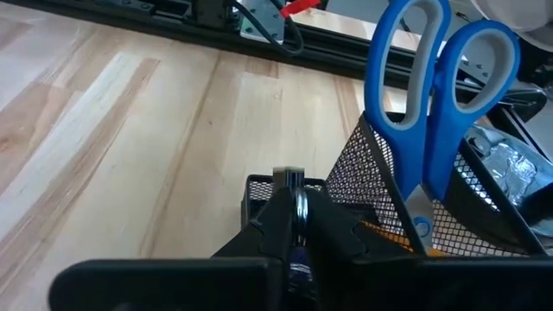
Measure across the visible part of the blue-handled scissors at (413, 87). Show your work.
True size ≈ 6.0 cm
Endpoints: (367, 60), (472, 122)
Size in pixels = √((472 − 367)² + (122 − 60)²) = 122 px
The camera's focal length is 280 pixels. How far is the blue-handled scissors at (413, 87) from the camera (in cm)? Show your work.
Distance from the camera = focal length × true size / size in pixels = 280 × 6.0 / 122 = 13.8 cm
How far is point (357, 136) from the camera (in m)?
0.146
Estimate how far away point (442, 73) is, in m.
0.131
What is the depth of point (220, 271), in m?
0.033
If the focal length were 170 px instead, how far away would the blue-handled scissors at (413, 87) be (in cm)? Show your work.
Distance from the camera = focal length × true size / size in pixels = 170 × 6.0 / 122 = 8.4 cm
